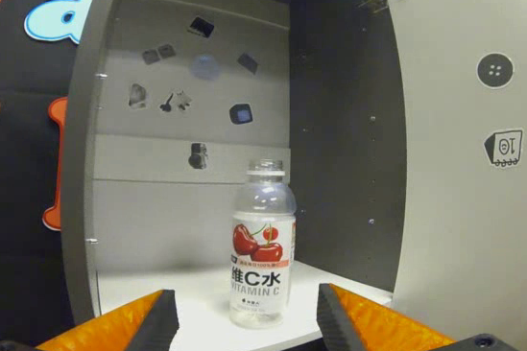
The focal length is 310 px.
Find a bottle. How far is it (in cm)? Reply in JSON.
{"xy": [264, 209], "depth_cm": 28.2}
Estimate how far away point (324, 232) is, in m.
0.464
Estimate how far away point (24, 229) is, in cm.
48.9
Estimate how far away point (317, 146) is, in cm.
50.4
